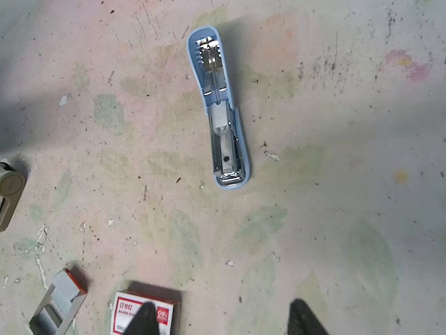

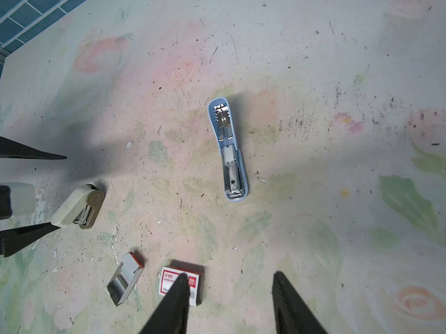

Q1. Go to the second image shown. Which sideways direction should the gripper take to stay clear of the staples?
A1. right

